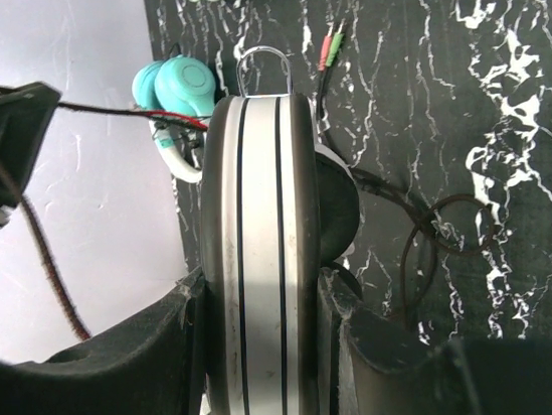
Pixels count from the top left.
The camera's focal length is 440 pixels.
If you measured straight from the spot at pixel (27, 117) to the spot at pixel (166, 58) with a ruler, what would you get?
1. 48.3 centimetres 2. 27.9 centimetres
1.

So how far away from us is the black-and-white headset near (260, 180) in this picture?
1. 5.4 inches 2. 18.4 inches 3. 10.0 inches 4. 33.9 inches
1.

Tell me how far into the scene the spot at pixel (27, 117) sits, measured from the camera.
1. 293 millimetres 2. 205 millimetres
1.

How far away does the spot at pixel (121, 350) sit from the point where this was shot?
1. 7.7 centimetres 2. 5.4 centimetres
1.

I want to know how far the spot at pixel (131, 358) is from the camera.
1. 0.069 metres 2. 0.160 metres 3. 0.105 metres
1.

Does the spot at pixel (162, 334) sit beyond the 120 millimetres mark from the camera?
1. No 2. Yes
1.

